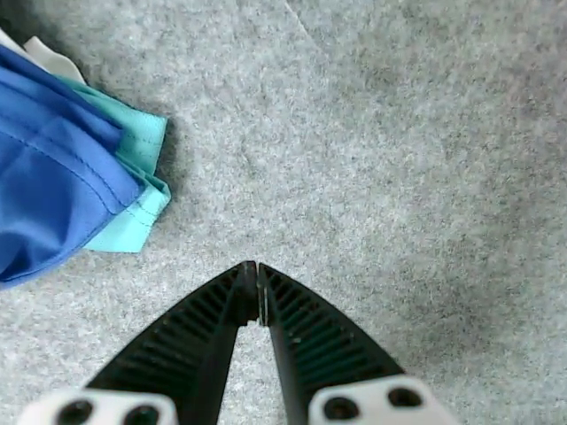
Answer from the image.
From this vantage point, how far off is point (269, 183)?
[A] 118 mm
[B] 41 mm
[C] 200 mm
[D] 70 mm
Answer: [C]
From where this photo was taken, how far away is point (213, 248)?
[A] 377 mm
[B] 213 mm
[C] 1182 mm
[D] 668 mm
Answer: [B]
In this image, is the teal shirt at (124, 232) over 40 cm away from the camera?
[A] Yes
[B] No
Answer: [B]
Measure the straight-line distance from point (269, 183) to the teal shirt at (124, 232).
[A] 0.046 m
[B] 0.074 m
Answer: [B]
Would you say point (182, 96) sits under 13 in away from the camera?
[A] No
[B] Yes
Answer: [B]
